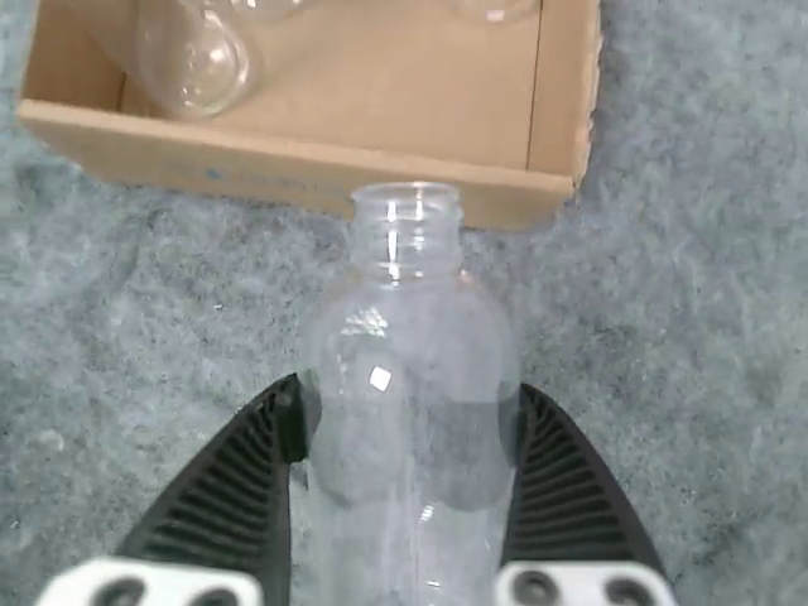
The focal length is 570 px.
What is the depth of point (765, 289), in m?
0.223
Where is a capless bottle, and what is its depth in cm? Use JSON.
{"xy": [407, 328], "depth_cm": 11.5}
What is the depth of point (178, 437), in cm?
19.7
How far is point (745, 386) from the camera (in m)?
0.218
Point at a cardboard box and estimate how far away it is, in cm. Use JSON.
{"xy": [302, 162], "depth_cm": 15.9}
